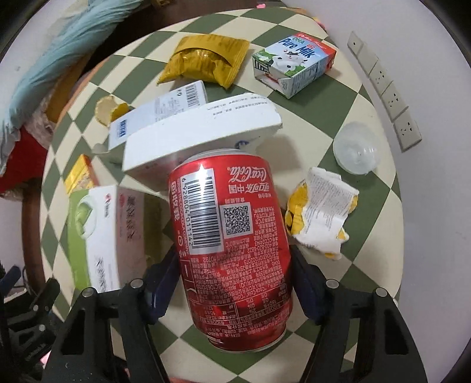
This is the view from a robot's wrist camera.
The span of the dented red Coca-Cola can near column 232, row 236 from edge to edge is 5.7 centimeters.
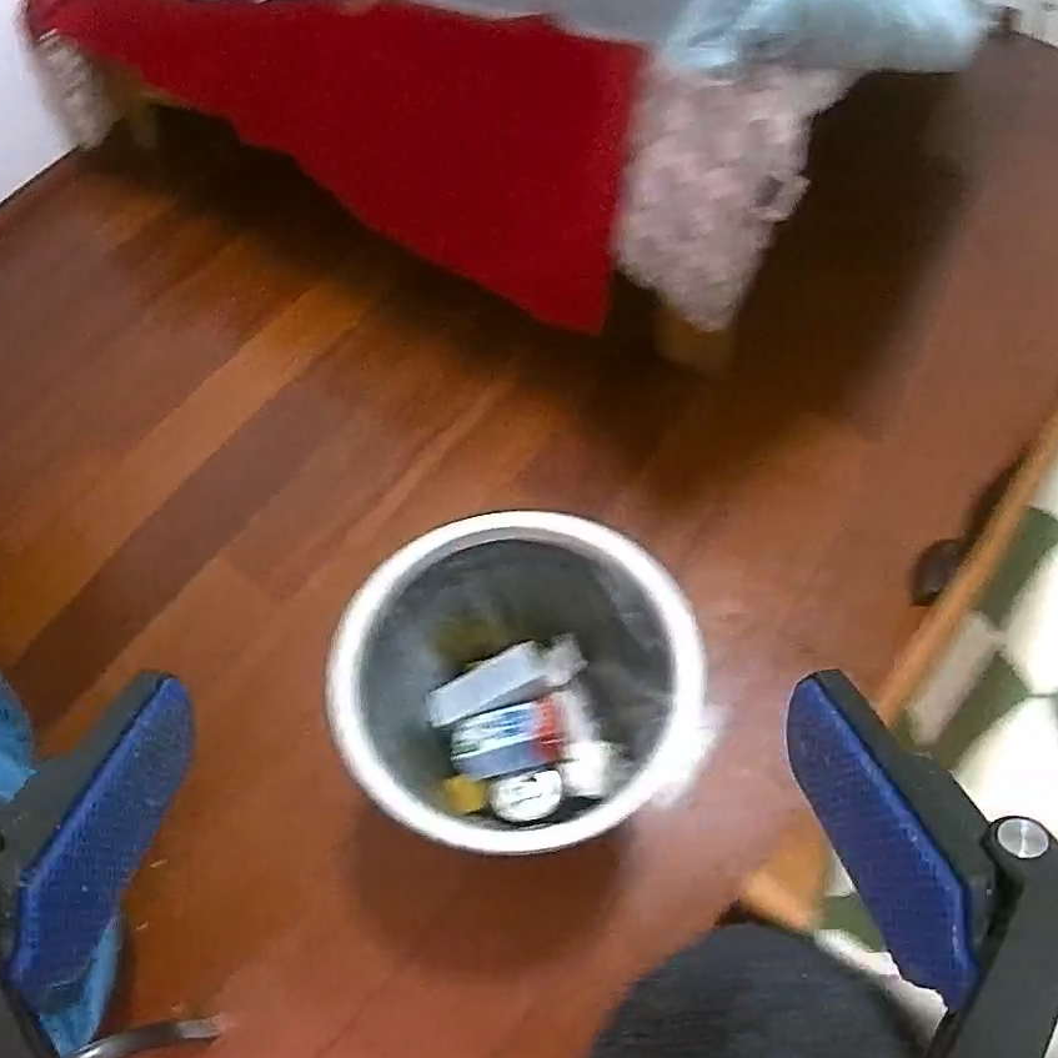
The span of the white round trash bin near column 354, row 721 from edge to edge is 25.2 centimeters.
